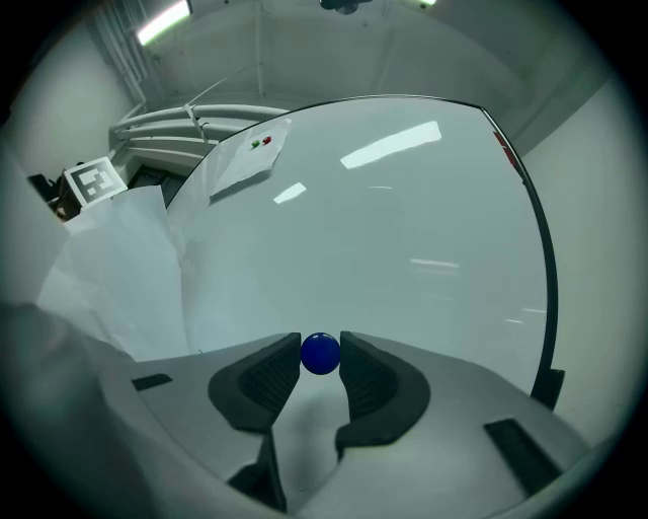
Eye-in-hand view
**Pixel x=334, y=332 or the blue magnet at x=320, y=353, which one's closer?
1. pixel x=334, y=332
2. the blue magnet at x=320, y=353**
2. the blue magnet at x=320, y=353

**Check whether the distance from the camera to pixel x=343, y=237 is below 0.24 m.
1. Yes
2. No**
1. Yes

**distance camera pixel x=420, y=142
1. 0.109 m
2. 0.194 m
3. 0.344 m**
2. 0.194 m

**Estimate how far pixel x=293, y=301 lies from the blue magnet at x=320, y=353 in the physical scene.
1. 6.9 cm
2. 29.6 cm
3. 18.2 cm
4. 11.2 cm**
1. 6.9 cm

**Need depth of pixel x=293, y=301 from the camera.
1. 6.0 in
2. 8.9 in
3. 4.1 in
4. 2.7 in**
1. 6.0 in

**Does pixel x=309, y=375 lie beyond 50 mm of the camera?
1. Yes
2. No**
1. Yes

